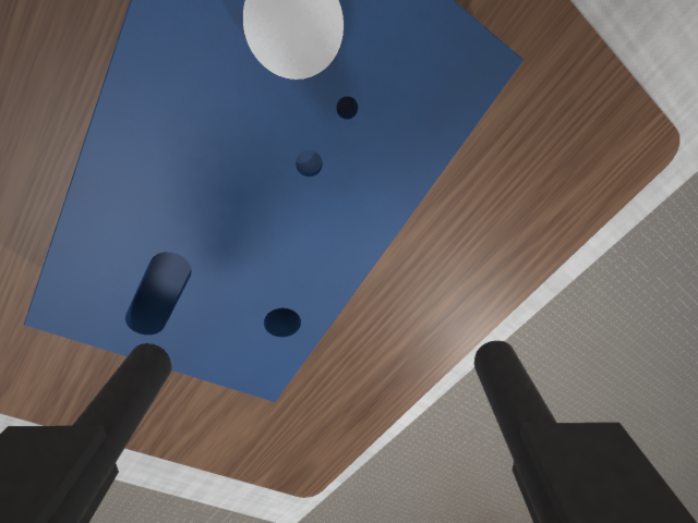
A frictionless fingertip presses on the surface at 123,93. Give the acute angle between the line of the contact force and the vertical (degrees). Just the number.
0
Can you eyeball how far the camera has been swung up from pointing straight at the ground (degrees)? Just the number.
31
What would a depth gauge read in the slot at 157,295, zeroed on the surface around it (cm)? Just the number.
1.9
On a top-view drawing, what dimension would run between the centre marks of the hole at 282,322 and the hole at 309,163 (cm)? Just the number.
7.0
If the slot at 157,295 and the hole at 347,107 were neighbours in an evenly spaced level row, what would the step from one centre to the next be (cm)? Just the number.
10.1
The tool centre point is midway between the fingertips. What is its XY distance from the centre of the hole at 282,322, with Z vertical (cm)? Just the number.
2.5
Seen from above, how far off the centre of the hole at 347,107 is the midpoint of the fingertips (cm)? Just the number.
6.7
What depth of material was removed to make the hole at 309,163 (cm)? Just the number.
0.3
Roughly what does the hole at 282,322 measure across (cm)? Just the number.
1.6
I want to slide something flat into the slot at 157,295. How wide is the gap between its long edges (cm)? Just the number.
1.5
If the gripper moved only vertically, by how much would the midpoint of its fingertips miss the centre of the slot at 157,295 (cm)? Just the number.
6.1
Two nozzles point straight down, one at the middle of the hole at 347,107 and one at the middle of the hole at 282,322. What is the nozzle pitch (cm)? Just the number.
9.1
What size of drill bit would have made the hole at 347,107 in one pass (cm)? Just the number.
0.7
